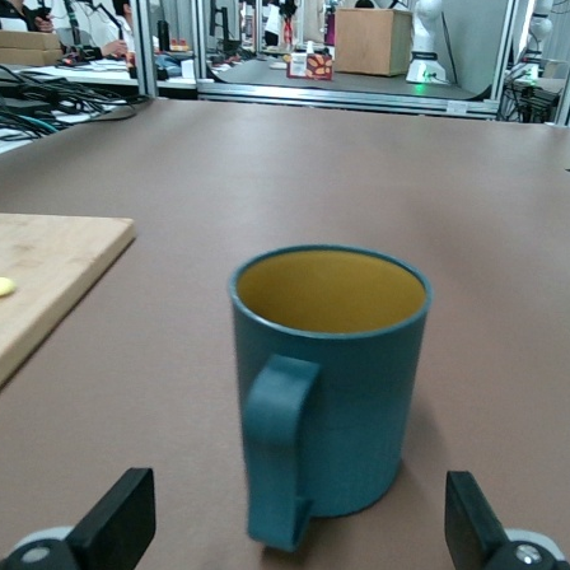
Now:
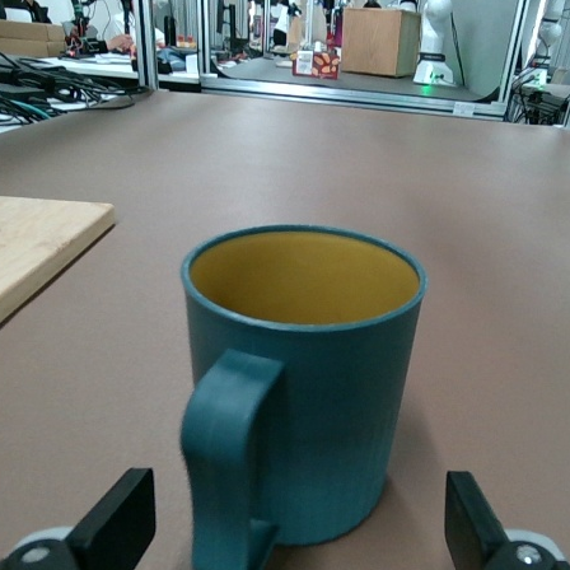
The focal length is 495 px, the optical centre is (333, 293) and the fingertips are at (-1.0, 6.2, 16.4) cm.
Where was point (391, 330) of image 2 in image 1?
[404, 335]
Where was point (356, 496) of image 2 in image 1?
[377, 476]
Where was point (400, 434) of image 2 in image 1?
[411, 423]
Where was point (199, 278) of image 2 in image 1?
[243, 294]
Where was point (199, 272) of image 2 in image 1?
[243, 290]
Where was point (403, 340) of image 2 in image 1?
[414, 344]
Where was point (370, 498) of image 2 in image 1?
[388, 477]
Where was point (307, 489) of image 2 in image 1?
[336, 469]
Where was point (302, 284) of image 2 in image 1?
[324, 293]
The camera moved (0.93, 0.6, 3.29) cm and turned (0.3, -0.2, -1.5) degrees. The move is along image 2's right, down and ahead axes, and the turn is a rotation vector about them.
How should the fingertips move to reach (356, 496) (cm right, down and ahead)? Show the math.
Same point in image 1: (377, 476)
Lens distortion: small
With the camera's turn undone = (377, 476) rotated by (-0.3, 0.2, 1.5) degrees = (374, 480)
Parallax in x = 374 - 356 = 18 px
Pixels from centre = 374 - 333 = 41 px
Depth = (focal length * move right - pixels from centre * move ahead) / parallax = (495 * 0.93 - 41 * 3.29) / 18 = (460.35 - 134.89) / 18 = 325.46 / 18 = 18.1 cm
Right of the camera = (x - centre x) * depth / focal length = (356 - 333) * 18.1 / 495 = 0.8 cm
Down from the camera = (y - centre y) * depth / focal length = (496 - 293) * 18.1 / 495 = 7.4 cm
Offset = (right, down, depth) - fingertips = (0.8, 7.4, 18.1) - (-1.0, 6.2, 16.4) = (1.8, 1.2, 1.7) cm
Between the fingers? no
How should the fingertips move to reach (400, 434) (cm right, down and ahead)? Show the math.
Same point in image 1: (411, 423)
Lens distortion: small
With the camera's turn undone = (411, 423) rotated by (-0.3, 0.2, 1.5) degrees = (409, 428)
Parallax in x = 409 - 400 = 9 px, too small to triangulate
Depth by eye ~ 23.5 cm
Right of the camera = (x - centre x) * depth / focal length = (400 - 333) * 23.5 / 495 = 3.2 cm
Down from the camera = (y - centre y) * depth / focal length = (434 - 293) * 23.5 / 495 = 6.7 cm
Offset = (right, down, depth) - fingertips = (3.2, 6.7, 23.5) - (-1.0, 6.2, 16.4) = (4.2, 0.5, 7.1) cm
Between the fingers? no
